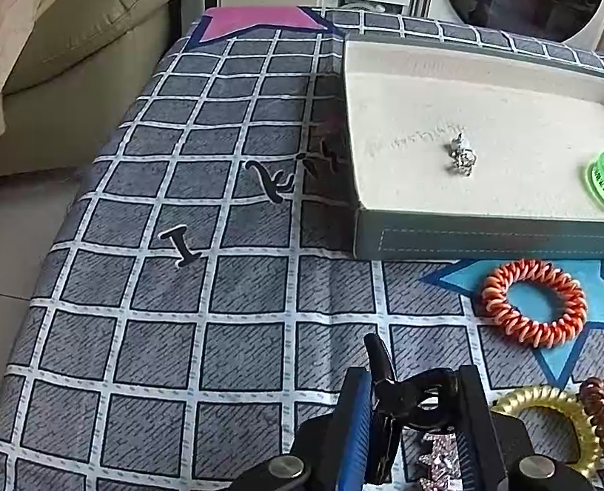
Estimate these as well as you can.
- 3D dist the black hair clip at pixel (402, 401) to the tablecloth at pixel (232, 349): 104 mm
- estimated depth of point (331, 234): 245 mm
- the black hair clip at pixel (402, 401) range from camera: 116 mm
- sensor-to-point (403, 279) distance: 224 mm
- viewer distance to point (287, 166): 282 mm
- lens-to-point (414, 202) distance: 258 mm
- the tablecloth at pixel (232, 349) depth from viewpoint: 202 mm
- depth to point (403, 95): 344 mm
